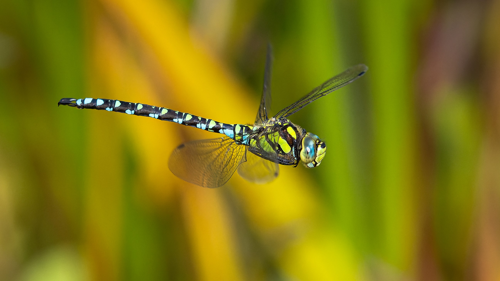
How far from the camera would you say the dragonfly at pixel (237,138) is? 9.0 centimeters
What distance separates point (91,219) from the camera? 11.0 centimeters
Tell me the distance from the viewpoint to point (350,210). 10.7 centimeters
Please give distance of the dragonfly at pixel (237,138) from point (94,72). 5.4 centimeters
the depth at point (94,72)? 10.7 centimeters
